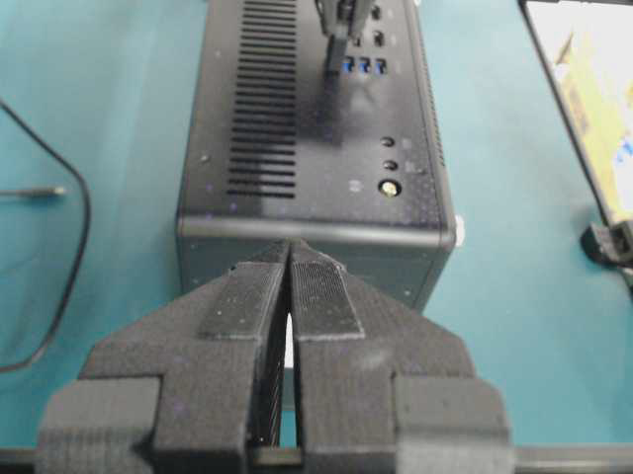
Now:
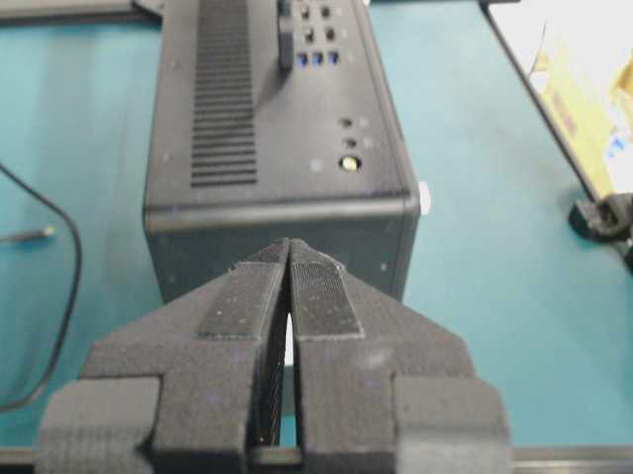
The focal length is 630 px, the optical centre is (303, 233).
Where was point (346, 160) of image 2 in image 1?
[386, 184]
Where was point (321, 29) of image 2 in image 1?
[370, 31]
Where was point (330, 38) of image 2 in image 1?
[379, 43]
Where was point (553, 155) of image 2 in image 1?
[573, 171]
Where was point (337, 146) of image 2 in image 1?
[378, 167]
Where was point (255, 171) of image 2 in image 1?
[293, 184]
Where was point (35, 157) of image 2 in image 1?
[51, 108]
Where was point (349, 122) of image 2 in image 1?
[392, 142]
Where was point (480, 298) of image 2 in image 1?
[484, 311]
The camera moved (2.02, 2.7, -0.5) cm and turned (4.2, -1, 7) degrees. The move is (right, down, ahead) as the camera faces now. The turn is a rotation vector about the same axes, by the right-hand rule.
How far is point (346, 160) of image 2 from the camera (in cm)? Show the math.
Same point in image 1: (386, 184)
Lens distortion: small
Corrected for the turn = (386, 184) rotated by (-4.2, 1, -7) degrees = (393, 220)
Disparity in y = 220 - 160 = 60 px
Pixels from centre = 220 - 233 = -13 px
Depth = (focal length * move down - pixels from centre * move ahead) / disparity = (630 * 2.7 - (-13) * (-0.5)) / 60 = (1701 - 6.5) / 60 = 1694.5 / 60 = 28.2 cm
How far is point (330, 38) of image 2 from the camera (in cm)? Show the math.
Same point in image 1: (379, 43)
Lens distortion: small
Corrected for the turn = (379, 43) rotated by (-4.2, 1, -7) degrees = (368, 84)
Disparity in y = 84 - 38 = 46 px
Pixels from centre = 84 - 233 = -149 px
Depth = (focal length * move down - pixels from centre * move ahead) / disparity = (630 * 2.7 - (-149) * (-0.5)) / 46 = (1701 - 74.5) / 46 = 1626.5 / 46 = 35.4 cm
